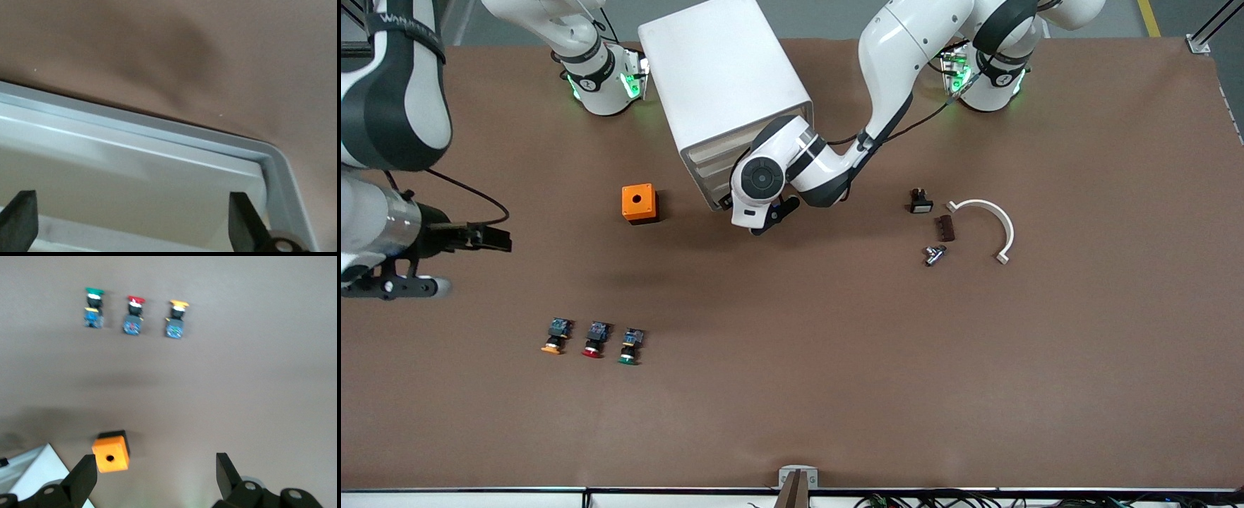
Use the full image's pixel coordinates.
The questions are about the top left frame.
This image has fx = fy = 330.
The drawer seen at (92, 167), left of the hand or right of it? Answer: Easy: left.
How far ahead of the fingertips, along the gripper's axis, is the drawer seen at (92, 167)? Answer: 6.1 centimeters more.
